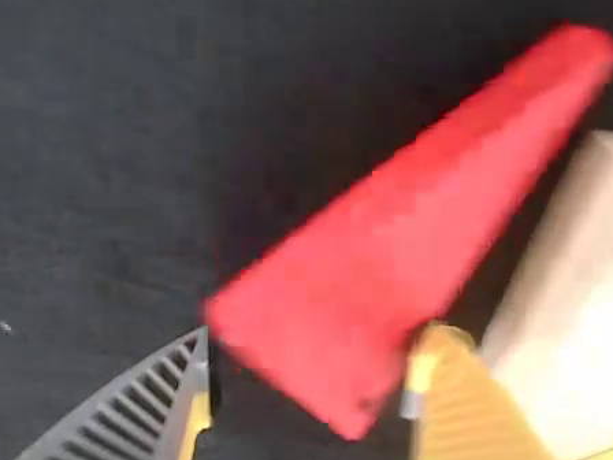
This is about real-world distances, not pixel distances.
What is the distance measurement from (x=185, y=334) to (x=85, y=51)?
0.06 metres

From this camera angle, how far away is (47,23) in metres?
0.09

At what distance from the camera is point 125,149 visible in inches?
4.04

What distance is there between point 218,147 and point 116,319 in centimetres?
4.4

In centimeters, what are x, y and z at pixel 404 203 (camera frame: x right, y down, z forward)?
(1.6, -0.4, 10.2)

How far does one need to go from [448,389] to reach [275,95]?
5.6 centimetres

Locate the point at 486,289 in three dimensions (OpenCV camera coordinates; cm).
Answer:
(3.5, 1.2, 12.5)

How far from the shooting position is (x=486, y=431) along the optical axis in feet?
0.32

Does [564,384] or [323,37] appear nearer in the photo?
[323,37]

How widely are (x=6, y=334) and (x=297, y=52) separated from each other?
3.29 inches

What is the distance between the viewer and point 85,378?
132mm

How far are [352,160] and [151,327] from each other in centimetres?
5.3

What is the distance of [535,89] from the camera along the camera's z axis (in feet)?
0.31

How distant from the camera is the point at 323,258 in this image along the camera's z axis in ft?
0.35

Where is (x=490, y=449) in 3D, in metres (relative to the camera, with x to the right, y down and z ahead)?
(0.027, 0.032, 0.094)

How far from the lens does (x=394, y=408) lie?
0.465 ft

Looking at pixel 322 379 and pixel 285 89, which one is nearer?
pixel 285 89

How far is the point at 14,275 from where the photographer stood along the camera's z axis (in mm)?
117

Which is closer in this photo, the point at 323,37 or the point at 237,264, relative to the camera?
the point at 323,37

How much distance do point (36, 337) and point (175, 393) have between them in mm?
40

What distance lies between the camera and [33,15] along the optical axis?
0.09 m
